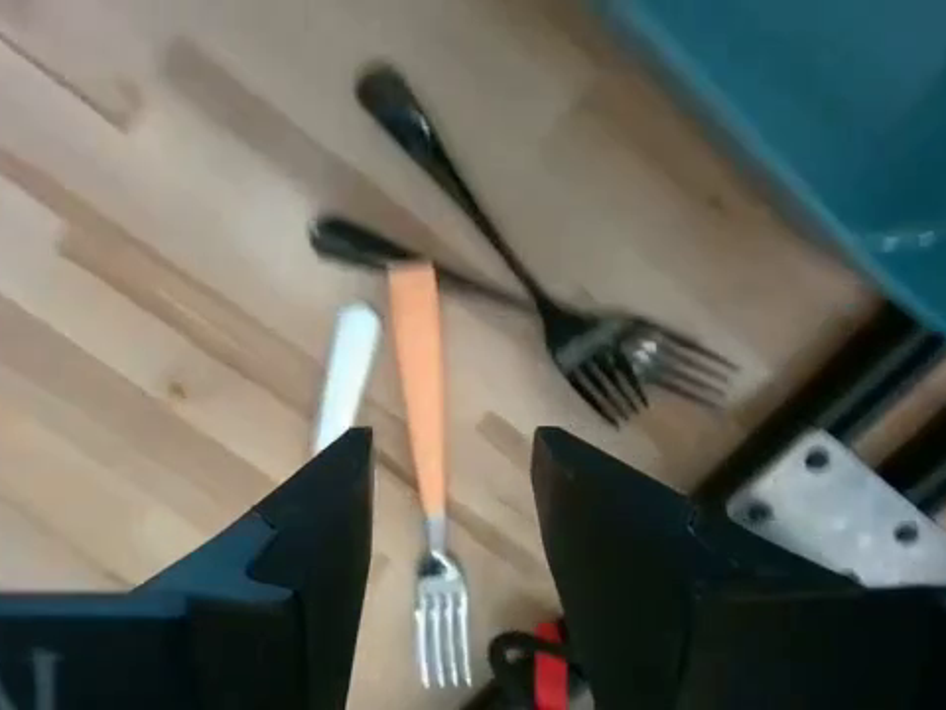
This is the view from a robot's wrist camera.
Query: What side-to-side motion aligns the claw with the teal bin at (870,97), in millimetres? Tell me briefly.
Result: That's 152 mm right.
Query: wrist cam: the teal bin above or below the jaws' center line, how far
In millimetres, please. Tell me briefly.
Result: That's 61 mm up, gripper frame.
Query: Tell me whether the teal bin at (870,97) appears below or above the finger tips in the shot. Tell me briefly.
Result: In the shot, the teal bin at (870,97) is above the finger tips.
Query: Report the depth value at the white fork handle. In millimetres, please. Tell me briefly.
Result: Around 265 mm.
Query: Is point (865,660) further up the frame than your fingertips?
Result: No.
